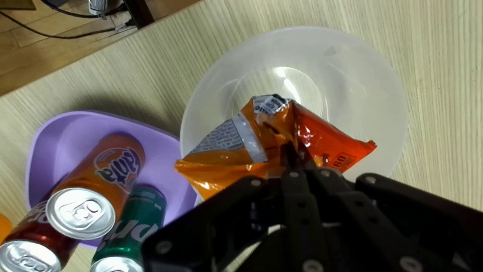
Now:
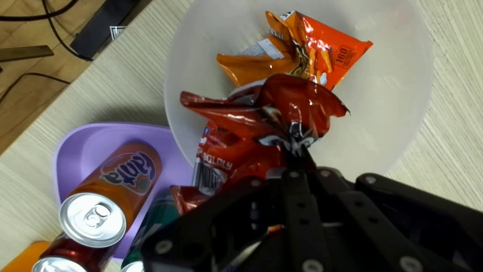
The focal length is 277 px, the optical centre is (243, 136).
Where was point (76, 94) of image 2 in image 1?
[72, 74]
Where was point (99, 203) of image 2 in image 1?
[90, 199]
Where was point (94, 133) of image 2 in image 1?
[83, 117]
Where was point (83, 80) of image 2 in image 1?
[85, 63]
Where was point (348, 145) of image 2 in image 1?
hidden
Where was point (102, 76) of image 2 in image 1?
[106, 64]
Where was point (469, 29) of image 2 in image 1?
[431, 109]
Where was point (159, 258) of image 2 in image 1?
on the gripper
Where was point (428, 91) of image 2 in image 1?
[395, 159]
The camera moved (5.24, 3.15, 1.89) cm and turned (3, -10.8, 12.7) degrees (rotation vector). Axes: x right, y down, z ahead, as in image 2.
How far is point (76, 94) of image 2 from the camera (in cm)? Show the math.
Same point in image 1: (72, 74)
Lens distortion: small
Corrected for the turn = (72, 74) rotated by (-3, 10.8, -12.7) degrees = (131, 124)
Shift in x = 131 - 76 = 55 px
Pixels from centre = 131 - 243 = -112 px
Depth = (focal length · move right - pixels from centre · move ahead) / shift = (277 · 5.24 - (-112) · 1.89) / 55 = (1451.48 - (-211.68)) / 55 = 1663.16 / 55 = 30.2 cm
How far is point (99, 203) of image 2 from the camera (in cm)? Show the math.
Same point in image 1: (90, 199)
Lens distortion: small
Corrected for the turn = (90, 199) rotated by (-3, 10.8, -12.7) degrees = (168, 234)
Shift in x = 168 - 99 = 69 px
Pixels from centre = 168 - 243 = -75 px
Depth = (focal length · move right - pixels from centre · move ahead) / shift = (277 · 5.24 - (-75) · 1.89) / 69 = (1451.48 - (-141.75)) / 69 = 1593.23 / 69 = 23.1 cm
